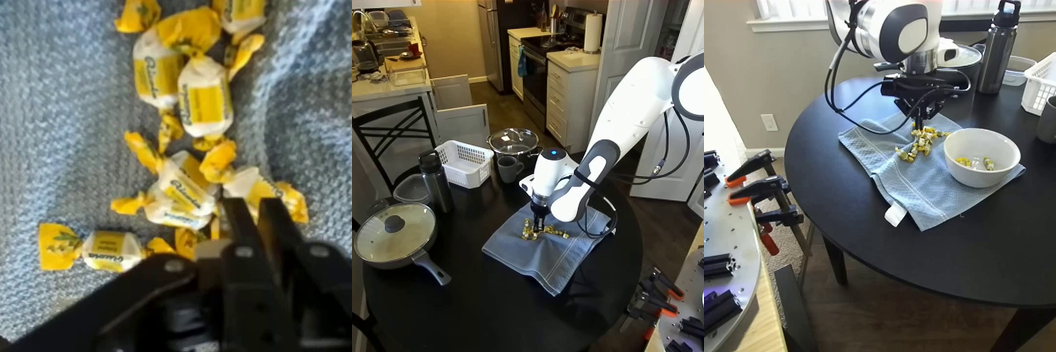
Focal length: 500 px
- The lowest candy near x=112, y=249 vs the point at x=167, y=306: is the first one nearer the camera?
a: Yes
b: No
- b
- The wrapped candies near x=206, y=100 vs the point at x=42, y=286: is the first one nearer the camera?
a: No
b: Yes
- b
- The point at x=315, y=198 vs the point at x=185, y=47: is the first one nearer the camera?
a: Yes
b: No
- b
